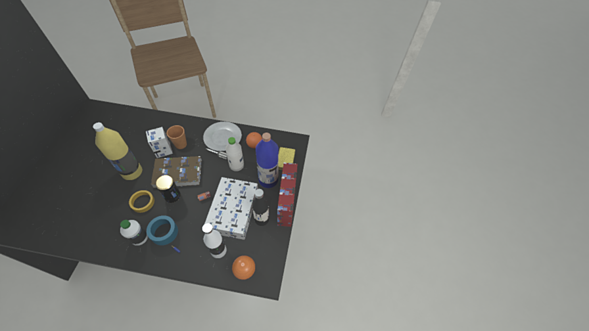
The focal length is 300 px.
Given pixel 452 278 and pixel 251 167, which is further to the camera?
pixel 452 278

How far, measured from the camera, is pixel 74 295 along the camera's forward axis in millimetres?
1641

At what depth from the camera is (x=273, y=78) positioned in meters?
2.672

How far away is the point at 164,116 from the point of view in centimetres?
154.8

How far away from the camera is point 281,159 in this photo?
1.393 meters

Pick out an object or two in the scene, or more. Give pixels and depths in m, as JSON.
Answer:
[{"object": "bottle", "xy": [267, 161], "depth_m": 1.175}, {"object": "box", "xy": [159, 142], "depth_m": 1.334}]

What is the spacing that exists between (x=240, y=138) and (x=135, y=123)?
53.8cm

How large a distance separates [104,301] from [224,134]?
44.13 inches

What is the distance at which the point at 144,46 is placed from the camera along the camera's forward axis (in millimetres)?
2114

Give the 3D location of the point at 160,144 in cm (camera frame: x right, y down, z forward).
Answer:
(-59.6, -9.2, 134.8)

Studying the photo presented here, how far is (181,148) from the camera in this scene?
1442 millimetres

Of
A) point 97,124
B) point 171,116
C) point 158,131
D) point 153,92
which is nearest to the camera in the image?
point 97,124

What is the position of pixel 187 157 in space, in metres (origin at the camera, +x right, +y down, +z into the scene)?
(-0.485, -0.034, 1.380)

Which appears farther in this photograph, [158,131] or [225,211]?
[158,131]

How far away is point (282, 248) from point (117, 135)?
0.774m

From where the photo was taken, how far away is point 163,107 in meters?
2.424

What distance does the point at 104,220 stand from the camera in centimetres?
123.0

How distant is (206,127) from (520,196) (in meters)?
2.138
